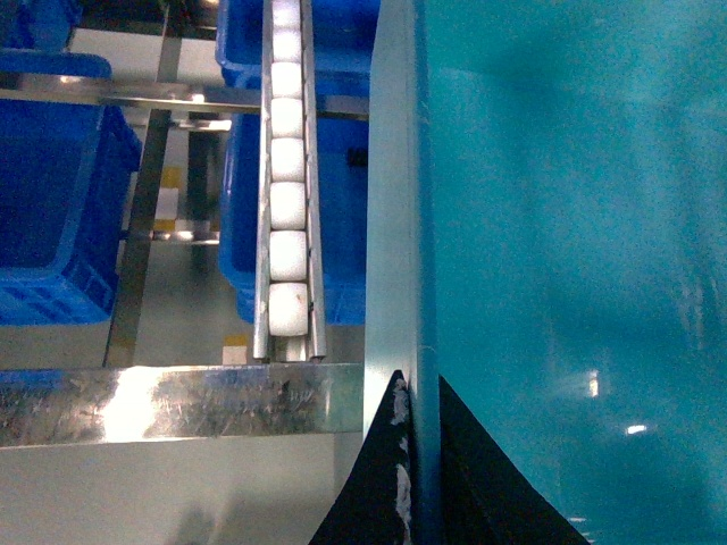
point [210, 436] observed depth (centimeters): 21.5
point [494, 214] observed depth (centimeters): 21.5
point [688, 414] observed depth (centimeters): 21.2
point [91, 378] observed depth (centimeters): 21.8
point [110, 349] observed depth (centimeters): 55.1
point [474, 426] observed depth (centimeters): 7.6
